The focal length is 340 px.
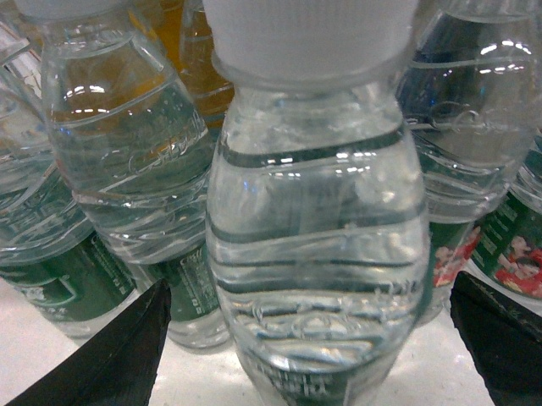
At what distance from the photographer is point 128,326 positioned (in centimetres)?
7.8

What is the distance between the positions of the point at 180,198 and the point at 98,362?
8.4cm

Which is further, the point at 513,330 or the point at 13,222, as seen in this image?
the point at 13,222

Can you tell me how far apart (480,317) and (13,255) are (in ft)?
0.602

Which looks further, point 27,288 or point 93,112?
point 27,288

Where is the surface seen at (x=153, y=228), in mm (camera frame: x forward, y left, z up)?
(146, 53, -8)

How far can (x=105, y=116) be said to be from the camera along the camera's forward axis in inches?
4.32

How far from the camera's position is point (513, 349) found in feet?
0.252

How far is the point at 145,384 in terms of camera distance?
0.274ft

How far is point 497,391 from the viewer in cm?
8.4

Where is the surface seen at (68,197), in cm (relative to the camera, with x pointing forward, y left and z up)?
(15.2, 9.4, 0.6)

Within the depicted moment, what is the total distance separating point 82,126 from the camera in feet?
0.357

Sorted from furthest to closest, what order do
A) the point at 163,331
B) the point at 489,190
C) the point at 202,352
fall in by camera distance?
the point at 202,352 > the point at 489,190 > the point at 163,331

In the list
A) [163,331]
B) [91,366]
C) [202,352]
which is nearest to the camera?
[91,366]

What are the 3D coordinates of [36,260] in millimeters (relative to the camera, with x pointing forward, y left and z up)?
(156, 111, -23)

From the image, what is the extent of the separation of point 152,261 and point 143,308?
0.230ft

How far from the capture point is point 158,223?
0.477 ft

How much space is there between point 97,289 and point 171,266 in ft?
0.198

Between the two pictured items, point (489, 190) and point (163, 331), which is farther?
point (489, 190)

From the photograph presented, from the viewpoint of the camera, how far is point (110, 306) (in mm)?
197

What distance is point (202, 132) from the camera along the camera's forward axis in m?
0.134
